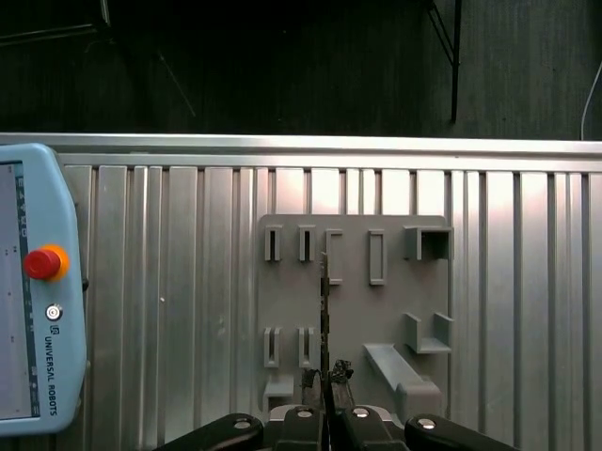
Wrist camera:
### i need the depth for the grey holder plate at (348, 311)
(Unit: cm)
About 40.7 cm

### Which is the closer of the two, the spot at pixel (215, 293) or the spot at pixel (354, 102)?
The spot at pixel (215, 293)

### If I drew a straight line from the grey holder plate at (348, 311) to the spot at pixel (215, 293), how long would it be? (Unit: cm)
About 14.7 cm

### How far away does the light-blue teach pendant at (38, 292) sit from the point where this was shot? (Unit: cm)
About 37.0 cm

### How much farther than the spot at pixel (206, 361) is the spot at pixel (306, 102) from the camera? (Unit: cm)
About 82.4 cm

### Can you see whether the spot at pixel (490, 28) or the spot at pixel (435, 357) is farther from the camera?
The spot at pixel (490, 28)

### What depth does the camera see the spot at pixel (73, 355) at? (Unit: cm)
About 37.1 cm

